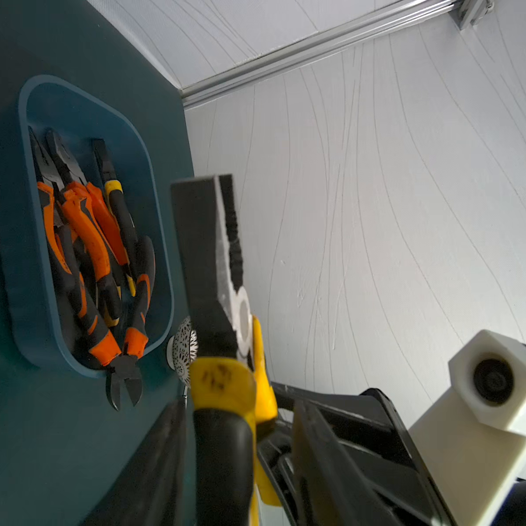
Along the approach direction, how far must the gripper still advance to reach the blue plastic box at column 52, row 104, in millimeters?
About 247mm

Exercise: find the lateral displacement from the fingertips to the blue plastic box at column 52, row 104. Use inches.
Left by 7.1in

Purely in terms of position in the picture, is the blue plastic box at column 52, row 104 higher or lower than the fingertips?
Higher

